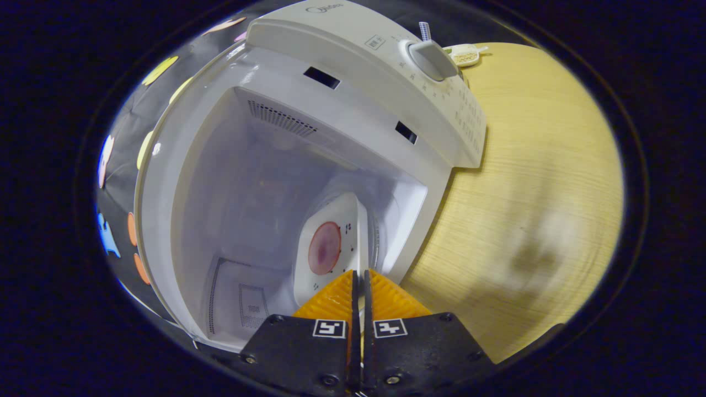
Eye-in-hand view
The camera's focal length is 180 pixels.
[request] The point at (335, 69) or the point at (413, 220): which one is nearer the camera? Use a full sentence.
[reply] In the depth comparison of the point at (335, 69) and the point at (413, 220), the closer one is the point at (335, 69).
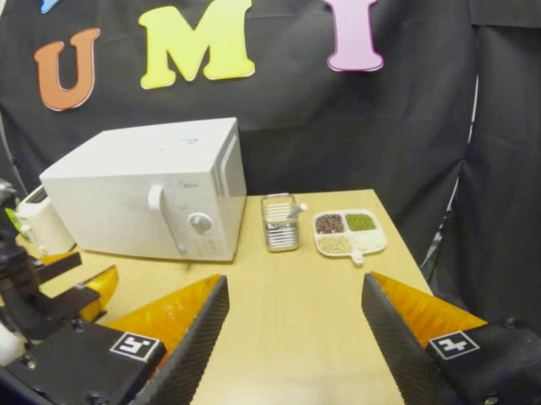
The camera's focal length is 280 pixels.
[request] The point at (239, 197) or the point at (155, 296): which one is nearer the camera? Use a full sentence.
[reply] In the depth comparison of the point at (239, 197) and the point at (155, 296), the closer one is the point at (155, 296).
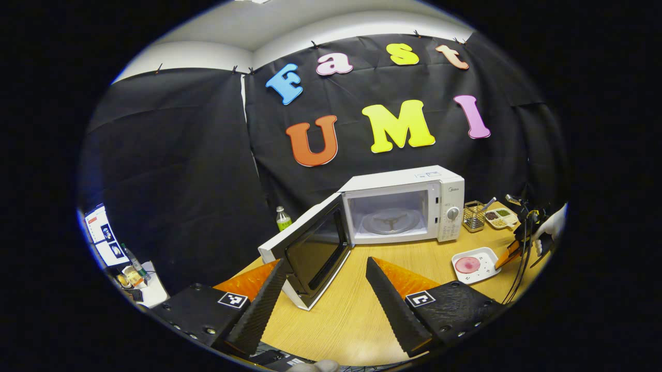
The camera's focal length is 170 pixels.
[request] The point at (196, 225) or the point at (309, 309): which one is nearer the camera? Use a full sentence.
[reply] In the depth comparison of the point at (196, 225) and the point at (309, 309), the closer one is the point at (309, 309).
